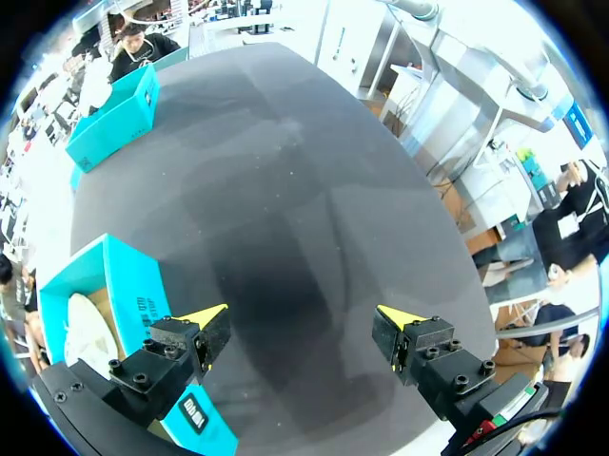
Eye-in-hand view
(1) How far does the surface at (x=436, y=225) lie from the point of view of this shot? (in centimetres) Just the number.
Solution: 39.6
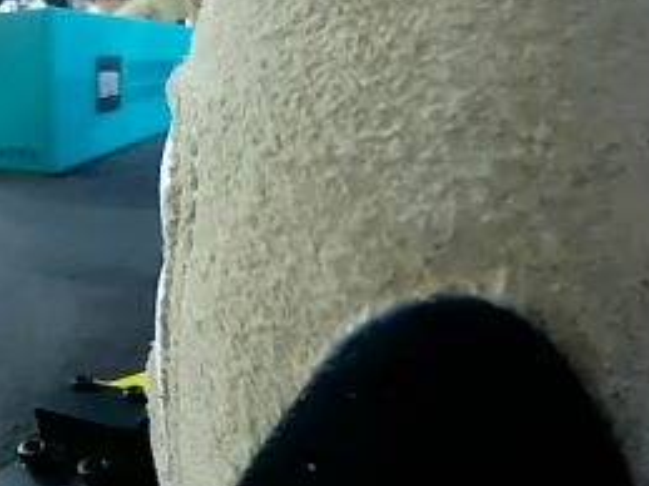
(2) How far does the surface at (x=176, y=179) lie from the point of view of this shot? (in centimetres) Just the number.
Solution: 5.2
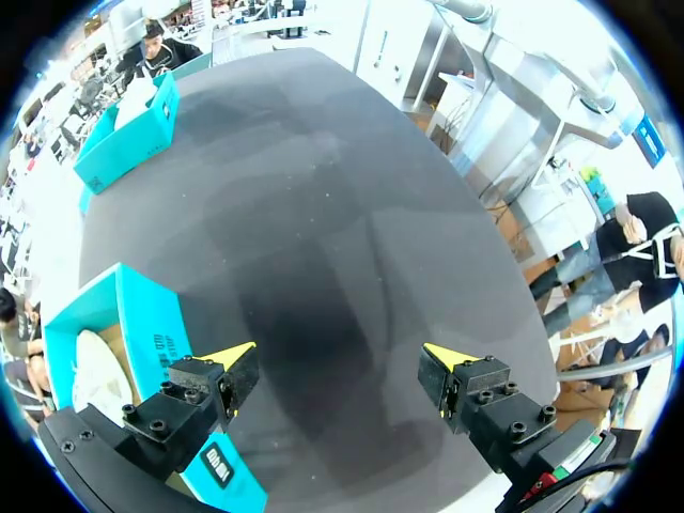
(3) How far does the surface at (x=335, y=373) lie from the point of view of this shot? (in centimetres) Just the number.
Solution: 28.9
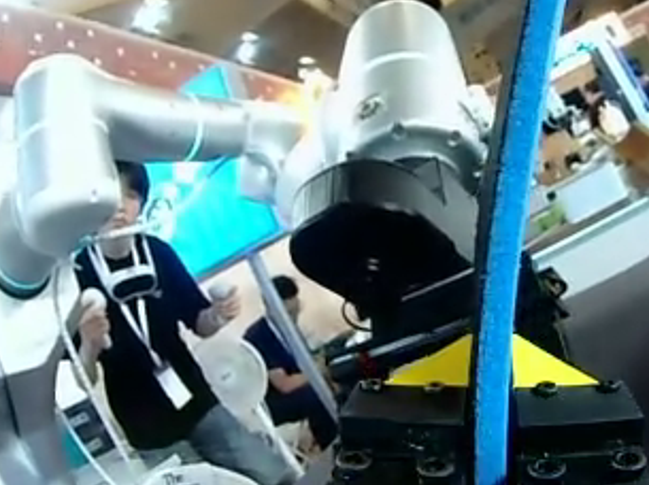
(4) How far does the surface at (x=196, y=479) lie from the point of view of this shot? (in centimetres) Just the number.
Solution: 16.7
